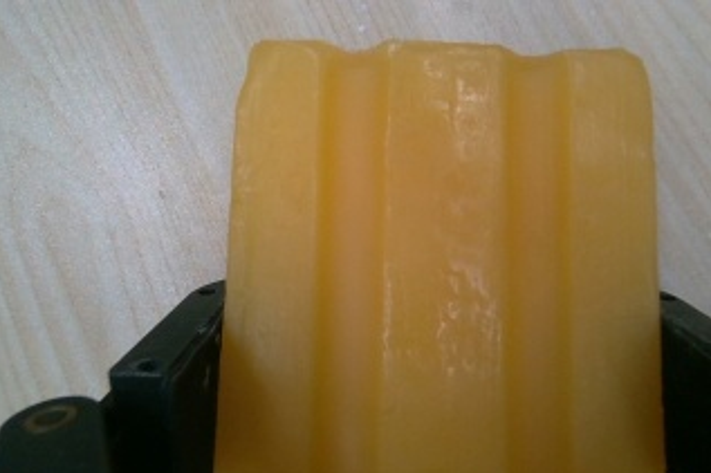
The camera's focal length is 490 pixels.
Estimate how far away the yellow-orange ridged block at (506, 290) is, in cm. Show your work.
True span ≈ 6.0 cm
Opposite edges: (229, 290), (656, 290)
Span in the image = 656 - 229 = 427 px
Depth = focal length · true span / span in the image = 490 · 6.0 / 427 = 6.9 cm
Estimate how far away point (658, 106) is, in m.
0.113
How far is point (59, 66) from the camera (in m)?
0.115
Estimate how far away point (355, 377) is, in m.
0.067
